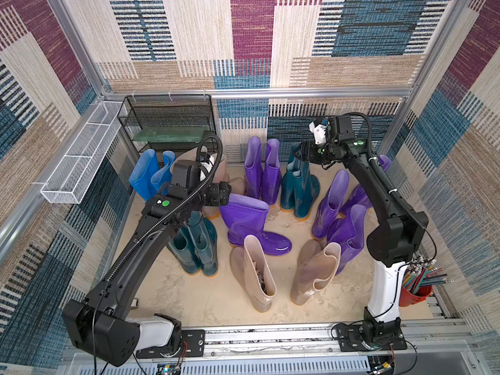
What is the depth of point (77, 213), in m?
0.816
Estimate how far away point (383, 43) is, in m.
0.842
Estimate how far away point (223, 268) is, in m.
0.903
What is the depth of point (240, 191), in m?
1.089
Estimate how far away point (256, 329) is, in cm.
78.3
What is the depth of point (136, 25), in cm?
78.0
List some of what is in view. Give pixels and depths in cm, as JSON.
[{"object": "beige boot lying behind", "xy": [324, 262], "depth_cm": 65.4}, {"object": "large teal rain boot", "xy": [206, 247], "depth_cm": 66.4}, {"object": "slim teal rain boot", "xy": [184, 249], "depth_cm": 66.4}, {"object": "beige short rain boot", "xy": [249, 260], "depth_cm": 63.9}, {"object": "purple boot at back", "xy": [272, 177], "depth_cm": 88.2}, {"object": "white wire mesh basket", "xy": [66, 181], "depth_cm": 71.7}]
